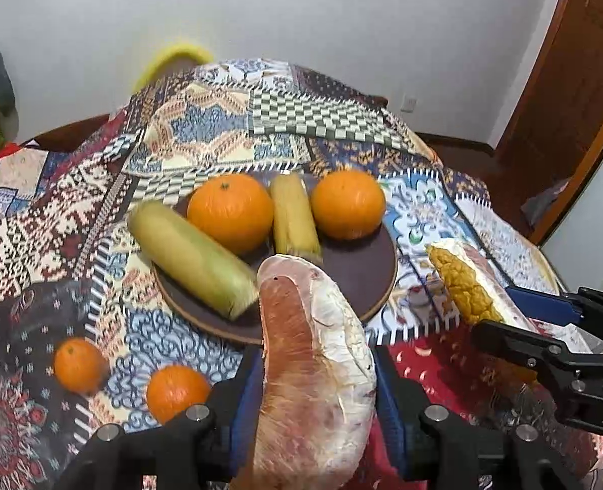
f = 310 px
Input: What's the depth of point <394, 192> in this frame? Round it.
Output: 0.32 m
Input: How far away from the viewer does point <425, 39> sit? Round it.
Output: 1.32 m
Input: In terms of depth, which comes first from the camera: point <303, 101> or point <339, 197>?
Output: point <339, 197>
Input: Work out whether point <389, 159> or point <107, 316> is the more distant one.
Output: point <389, 159>
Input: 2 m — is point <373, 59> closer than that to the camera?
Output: yes
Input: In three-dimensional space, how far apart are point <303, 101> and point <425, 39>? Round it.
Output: 1.34 m
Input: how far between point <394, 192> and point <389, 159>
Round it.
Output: 0.09 m
